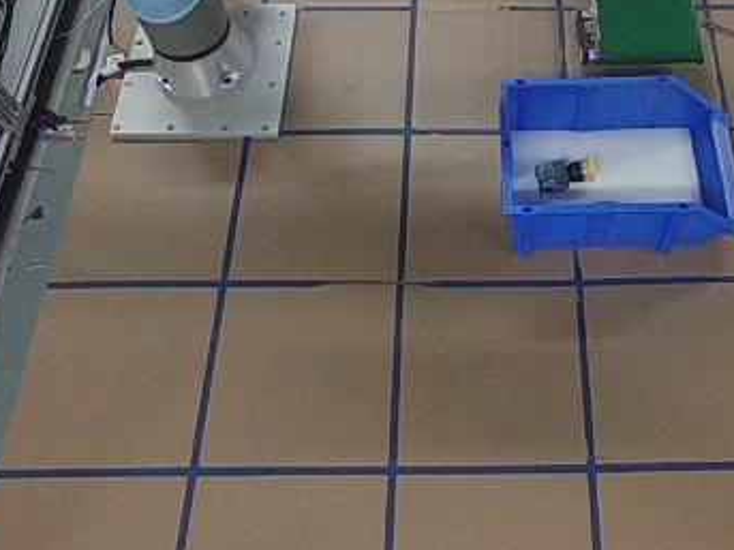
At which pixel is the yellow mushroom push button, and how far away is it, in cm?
(553, 176), 107.9 cm
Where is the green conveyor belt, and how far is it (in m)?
(645, 3), 1.212 m
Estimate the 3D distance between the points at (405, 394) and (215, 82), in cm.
54.1
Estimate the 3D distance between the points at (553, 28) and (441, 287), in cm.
47.1
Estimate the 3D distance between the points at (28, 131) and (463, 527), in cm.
168.4
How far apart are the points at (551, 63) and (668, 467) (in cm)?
61.2
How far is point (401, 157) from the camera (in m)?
1.156
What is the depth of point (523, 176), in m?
1.106
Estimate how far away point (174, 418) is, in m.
0.977
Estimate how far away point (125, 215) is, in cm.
111.5
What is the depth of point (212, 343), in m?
1.026
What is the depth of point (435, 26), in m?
1.280
